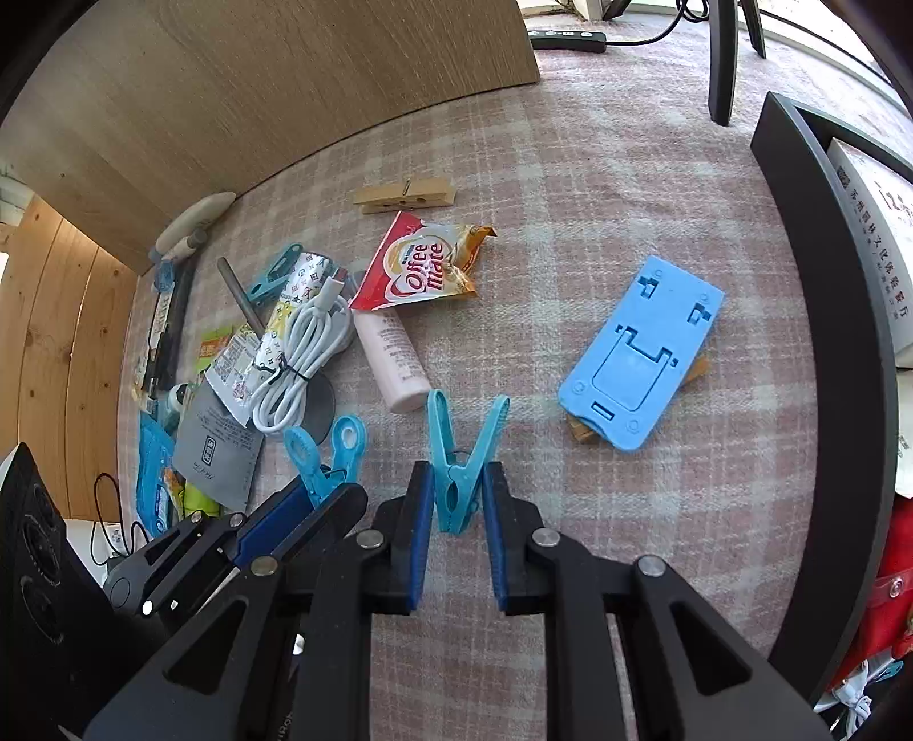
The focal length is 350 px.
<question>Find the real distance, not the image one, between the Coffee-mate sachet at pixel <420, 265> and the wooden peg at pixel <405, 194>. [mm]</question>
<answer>51</answer>
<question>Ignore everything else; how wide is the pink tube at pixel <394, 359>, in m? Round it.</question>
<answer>0.02</answer>
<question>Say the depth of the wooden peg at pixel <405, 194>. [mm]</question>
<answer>162</answer>
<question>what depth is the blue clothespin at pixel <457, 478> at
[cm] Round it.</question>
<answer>11</answer>
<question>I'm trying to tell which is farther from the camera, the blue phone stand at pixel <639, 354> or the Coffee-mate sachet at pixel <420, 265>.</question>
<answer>Coffee-mate sachet</answer>
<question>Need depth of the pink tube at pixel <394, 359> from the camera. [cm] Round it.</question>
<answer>14</answer>
